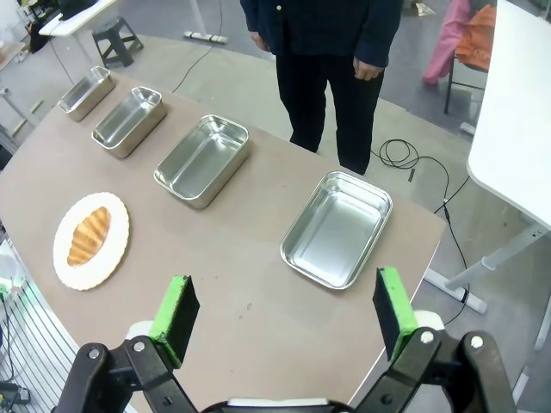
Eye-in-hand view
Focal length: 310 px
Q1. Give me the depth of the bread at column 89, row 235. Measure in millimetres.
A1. 553 millimetres, roughly.

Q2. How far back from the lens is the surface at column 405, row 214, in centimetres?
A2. Roughly 52.5 centimetres.

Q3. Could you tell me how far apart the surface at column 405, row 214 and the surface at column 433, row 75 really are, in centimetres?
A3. Best guess: 163.1 centimetres.

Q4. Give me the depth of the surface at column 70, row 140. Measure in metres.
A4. Its depth is about 0.752 metres.

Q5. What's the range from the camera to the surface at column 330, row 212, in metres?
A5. It's about 0.547 metres away.

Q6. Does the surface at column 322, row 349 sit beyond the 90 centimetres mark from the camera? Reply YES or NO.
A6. NO

